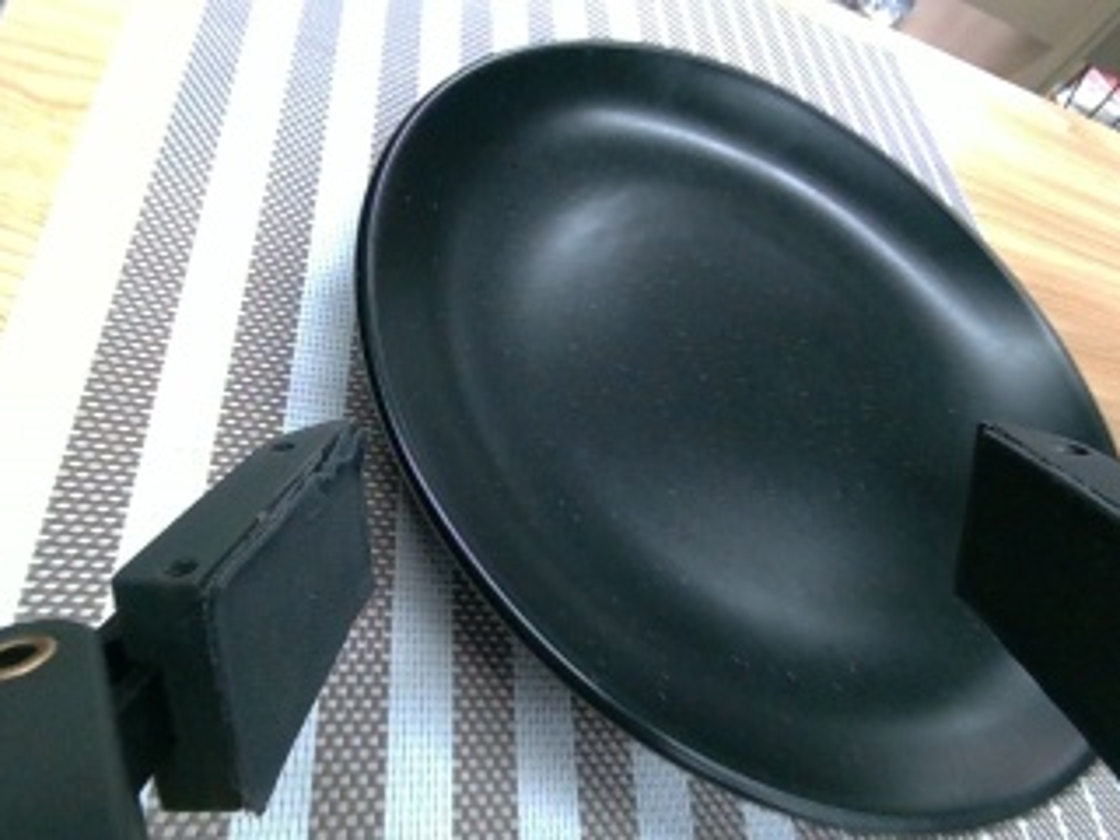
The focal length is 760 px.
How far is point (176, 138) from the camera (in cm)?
17.1
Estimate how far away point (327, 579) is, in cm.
8.4
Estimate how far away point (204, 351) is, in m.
0.148
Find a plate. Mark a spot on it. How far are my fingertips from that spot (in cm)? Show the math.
Where the fingertips would meet: pixel (663, 470), depth ≈ 11.4 cm
Plate: pixel (698, 351), depth ≈ 20.0 cm
Forward = object depth − fingertip depth = 20.0 − 11.4 = 8.6 cm
Right of the fingertips ≈ 1.7 cm
Down from the fingertips ≈ -2.6 cm
Straight-line distance = √(forward² + right² + down²) = √(8.6² + 1.7² + (-2.6)²) = 9.1 cm
